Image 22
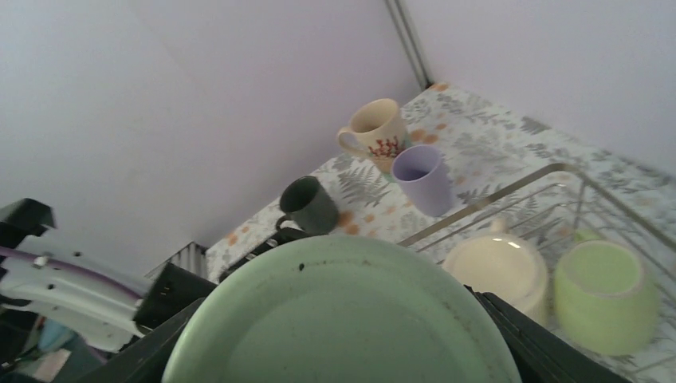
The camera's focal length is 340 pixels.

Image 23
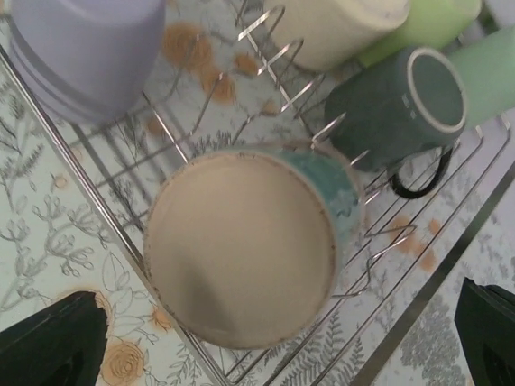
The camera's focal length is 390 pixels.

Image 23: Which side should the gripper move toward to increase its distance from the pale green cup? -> left
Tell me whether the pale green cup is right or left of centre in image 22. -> right
